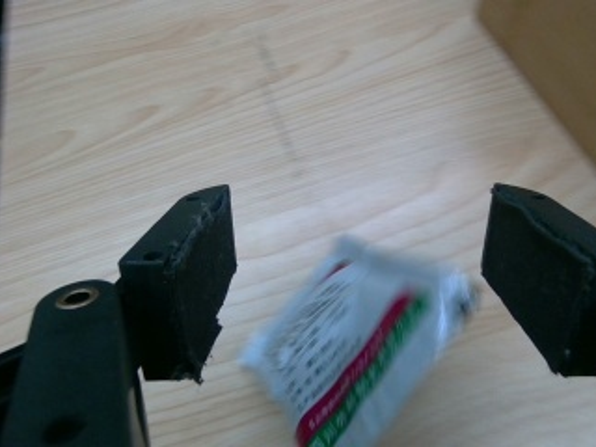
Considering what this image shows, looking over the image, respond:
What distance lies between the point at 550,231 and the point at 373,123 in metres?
0.157

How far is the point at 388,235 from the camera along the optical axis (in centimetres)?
18.1

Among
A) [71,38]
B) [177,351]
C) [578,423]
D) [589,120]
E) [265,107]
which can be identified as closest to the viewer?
[177,351]

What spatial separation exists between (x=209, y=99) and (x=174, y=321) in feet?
0.618

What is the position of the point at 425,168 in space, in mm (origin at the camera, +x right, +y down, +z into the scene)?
(64, -27, 196)

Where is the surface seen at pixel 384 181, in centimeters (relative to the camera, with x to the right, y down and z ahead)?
(4.3, -2.0, 19.5)

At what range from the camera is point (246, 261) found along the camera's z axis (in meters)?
0.185

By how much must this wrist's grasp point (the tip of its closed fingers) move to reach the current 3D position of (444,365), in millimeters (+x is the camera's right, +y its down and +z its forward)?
(38, 54, 44)

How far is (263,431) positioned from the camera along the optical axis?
0.502 feet

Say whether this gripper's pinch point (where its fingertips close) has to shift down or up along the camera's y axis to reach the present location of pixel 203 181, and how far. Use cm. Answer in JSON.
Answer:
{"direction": "up", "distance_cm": 2.3}

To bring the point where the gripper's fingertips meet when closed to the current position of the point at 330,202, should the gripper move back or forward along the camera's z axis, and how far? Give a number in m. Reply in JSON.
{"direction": "forward", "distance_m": 0.083}

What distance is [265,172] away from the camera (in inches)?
8.14

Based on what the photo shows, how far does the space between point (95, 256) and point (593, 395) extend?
21.8 cm

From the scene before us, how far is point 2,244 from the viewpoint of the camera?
209 mm

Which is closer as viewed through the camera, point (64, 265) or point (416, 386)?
point (416, 386)

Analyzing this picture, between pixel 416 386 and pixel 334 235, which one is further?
pixel 334 235

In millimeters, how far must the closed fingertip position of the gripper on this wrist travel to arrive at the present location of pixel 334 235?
75

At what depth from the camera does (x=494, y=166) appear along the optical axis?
191 mm

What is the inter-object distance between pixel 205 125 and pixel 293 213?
0.076m

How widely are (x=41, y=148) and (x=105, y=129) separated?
35 millimetres

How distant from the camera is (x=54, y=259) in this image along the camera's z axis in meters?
0.200

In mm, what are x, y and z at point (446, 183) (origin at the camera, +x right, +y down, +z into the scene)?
(72, -19, 190)

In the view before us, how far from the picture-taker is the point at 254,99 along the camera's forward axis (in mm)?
232

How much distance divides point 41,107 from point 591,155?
0.302 m

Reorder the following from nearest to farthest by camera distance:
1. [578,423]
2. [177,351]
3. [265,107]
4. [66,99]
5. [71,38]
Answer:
[177,351]
[578,423]
[265,107]
[66,99]
[71,38]

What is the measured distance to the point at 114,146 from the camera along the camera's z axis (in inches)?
9.01

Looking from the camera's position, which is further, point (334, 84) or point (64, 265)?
point (334, 84)
